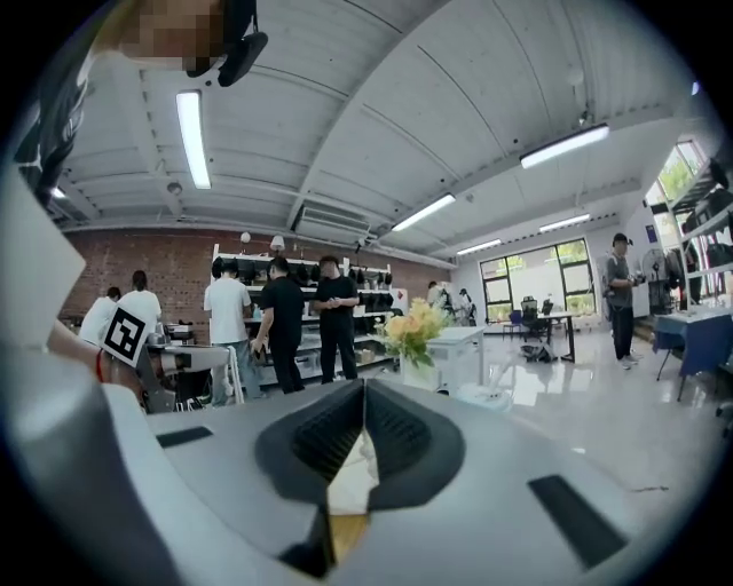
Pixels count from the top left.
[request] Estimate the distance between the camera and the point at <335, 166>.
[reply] 6.6 feet
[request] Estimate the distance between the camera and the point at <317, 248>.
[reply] 11.2 feet
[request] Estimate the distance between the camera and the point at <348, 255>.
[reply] 12.6 feet
